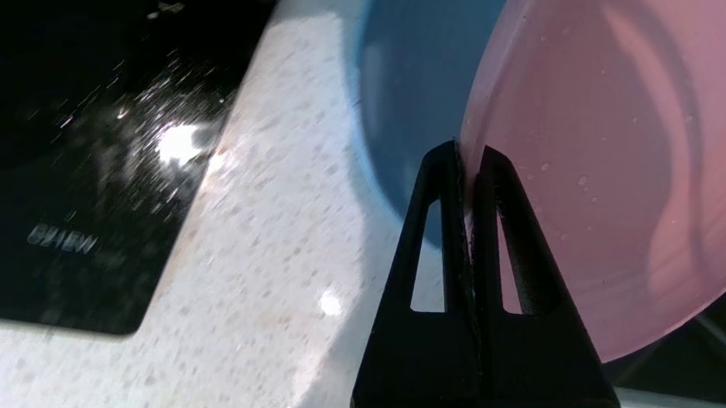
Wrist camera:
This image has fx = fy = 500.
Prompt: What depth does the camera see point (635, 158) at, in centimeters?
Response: ~16.7 cm

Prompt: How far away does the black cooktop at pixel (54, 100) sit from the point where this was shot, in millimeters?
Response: ~185 mm

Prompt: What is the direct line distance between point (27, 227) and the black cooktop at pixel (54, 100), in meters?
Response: ~0.051 m

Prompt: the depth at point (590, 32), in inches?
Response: ~5.3 in

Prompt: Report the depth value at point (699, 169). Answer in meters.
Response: ~0.181 m

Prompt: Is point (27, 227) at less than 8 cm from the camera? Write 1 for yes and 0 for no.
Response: 0

